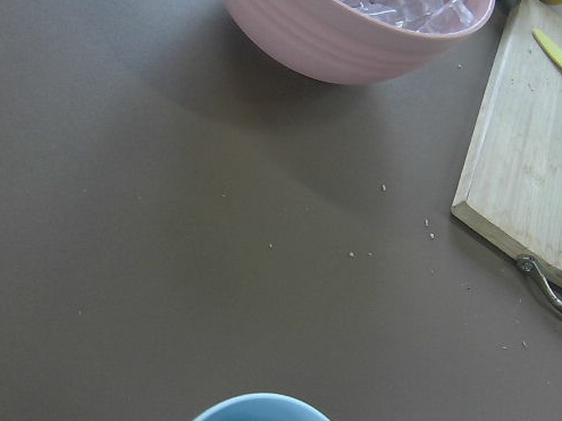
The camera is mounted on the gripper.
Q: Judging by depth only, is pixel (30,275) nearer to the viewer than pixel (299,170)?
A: yes
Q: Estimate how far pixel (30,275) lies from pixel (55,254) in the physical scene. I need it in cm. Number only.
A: 1.5
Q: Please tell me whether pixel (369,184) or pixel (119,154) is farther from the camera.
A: pixel (369,184)
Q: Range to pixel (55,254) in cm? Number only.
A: 25.0
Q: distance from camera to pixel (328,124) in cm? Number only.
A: 36.6
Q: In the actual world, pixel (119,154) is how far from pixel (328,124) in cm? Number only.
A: 14.6
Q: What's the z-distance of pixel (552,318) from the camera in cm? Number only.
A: 37.2
